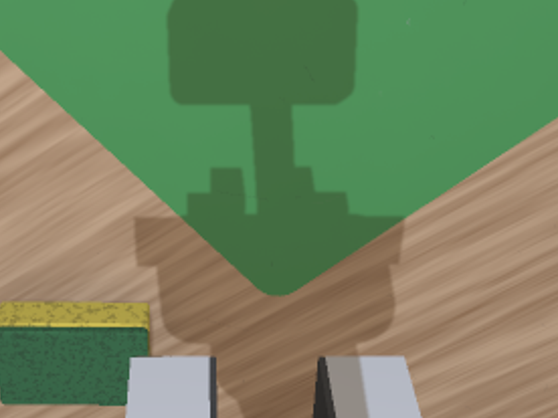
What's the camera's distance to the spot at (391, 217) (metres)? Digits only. 0.479
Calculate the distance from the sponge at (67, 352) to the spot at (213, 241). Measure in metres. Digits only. 0.103
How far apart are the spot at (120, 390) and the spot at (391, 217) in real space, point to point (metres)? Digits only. 0.184
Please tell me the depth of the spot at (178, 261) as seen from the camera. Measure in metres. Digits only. 0.484
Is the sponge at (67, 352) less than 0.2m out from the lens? no
